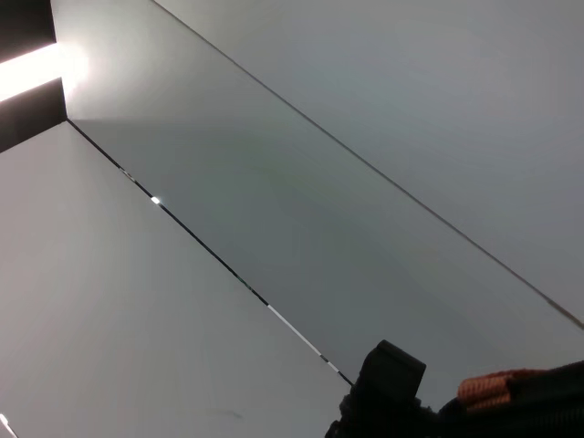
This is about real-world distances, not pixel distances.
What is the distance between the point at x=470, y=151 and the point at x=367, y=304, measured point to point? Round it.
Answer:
~30cm
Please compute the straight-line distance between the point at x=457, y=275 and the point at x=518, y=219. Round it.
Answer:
~11cm
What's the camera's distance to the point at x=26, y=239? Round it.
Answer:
~96cm
